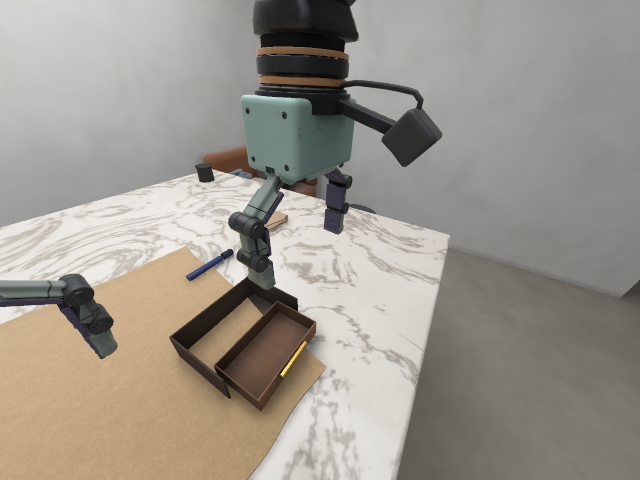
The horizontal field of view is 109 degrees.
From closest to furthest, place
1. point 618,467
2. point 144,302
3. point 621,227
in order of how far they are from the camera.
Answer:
point 144,302 → point 618,467 → point 621,227

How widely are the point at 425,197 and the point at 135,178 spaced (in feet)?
7.54

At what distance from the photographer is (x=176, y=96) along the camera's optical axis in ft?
5.50

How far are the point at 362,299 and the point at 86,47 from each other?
193.8cm

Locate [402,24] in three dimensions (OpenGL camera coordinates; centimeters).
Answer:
(57.6, 150.5, -159.4)

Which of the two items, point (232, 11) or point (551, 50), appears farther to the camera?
point (232, 11)

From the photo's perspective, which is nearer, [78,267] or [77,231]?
[78,267]

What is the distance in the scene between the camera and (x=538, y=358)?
127.0cm

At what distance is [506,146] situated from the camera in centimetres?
160.9

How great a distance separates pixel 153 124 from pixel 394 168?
1915mm

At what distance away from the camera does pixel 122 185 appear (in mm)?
1565

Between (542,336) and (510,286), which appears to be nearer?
(542,336)

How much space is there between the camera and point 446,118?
1710 mm

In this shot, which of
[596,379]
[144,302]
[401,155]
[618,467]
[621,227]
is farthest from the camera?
[621,227]

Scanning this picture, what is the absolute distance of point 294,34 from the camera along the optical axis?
129mm

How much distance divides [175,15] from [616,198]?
3.11 meters

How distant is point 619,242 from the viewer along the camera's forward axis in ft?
5.05

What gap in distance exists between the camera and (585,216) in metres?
1.57

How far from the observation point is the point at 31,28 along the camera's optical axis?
1077mm

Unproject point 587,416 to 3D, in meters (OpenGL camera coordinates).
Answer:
(1.227, -0.810, -1.047)

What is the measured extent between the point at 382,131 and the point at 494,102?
1993mm

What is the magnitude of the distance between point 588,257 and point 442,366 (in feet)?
4.85

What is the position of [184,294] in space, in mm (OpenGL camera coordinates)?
(-360, -145, -606)
